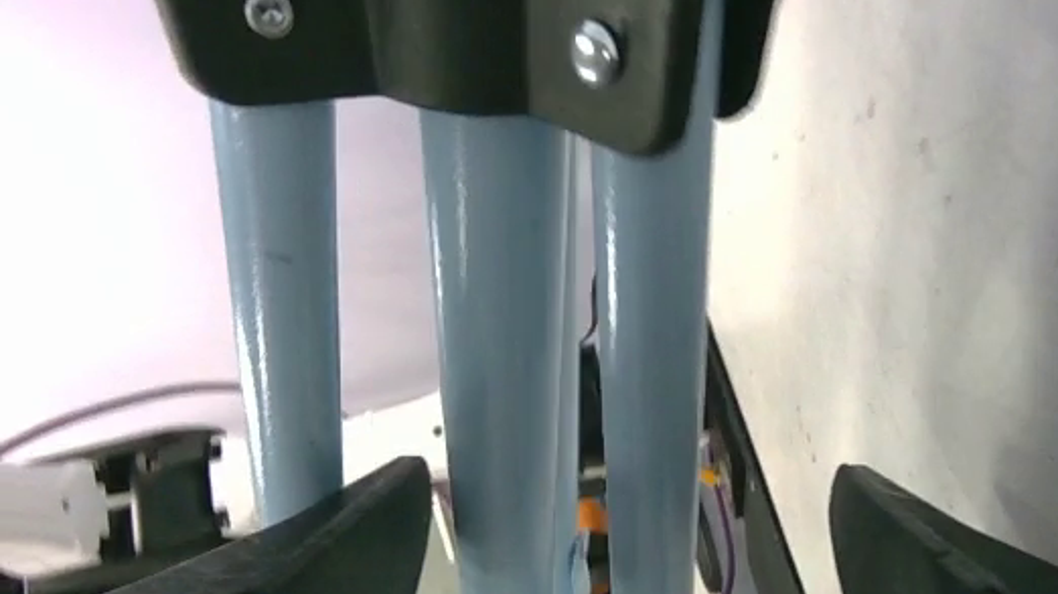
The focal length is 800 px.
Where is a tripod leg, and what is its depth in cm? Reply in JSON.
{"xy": [651, 199], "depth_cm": 9.0}
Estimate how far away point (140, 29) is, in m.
0.591
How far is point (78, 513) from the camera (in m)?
0.496
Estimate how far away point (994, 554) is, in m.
0.096
